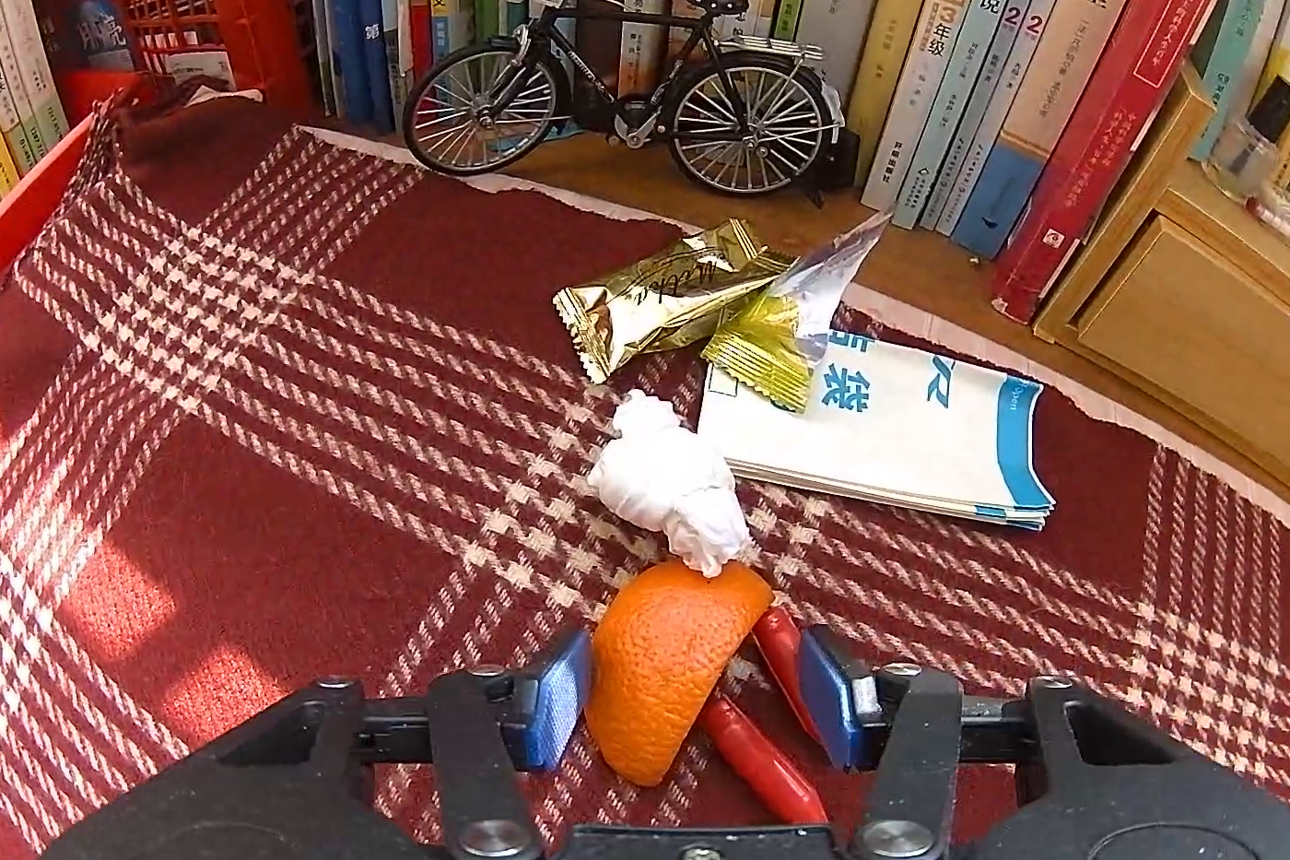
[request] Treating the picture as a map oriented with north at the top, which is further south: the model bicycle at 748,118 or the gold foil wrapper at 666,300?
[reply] The gold foil wrapper
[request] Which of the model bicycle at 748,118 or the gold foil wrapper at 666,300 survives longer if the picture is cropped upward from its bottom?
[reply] The model bicycle
